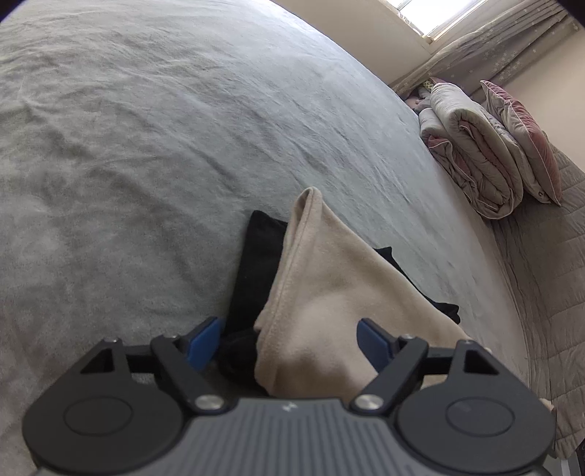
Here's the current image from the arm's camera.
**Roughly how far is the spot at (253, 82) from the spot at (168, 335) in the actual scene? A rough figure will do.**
Roughly 13 inches.

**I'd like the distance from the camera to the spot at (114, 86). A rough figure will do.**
Roughly 7 inches.

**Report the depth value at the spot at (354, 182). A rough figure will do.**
Roughly 13 inches.

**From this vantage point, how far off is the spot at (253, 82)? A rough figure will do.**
Roughly 12 inches.

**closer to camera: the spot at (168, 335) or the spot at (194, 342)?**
The spot at (194, 342).

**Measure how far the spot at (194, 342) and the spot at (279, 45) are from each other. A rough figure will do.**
Roughly 26 inches.

